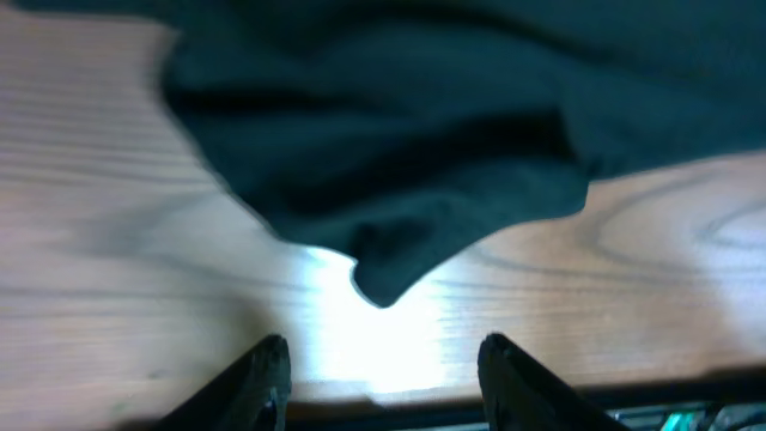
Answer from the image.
claw alignment to the cloth @ [411, 125] (millimeters; use signs: + is right and up) = (15, 21)
